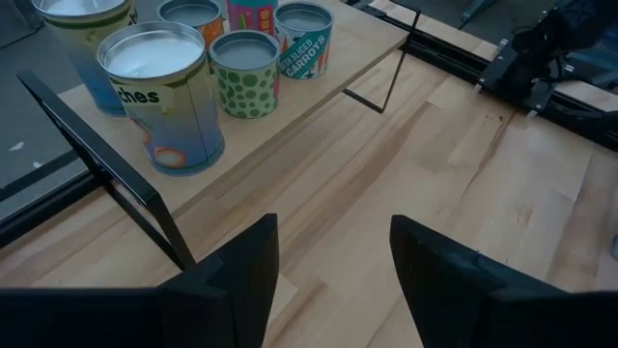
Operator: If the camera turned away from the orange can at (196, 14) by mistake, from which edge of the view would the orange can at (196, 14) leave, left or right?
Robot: left
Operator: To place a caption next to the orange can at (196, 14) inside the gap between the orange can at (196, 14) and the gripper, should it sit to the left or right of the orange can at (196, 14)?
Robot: right
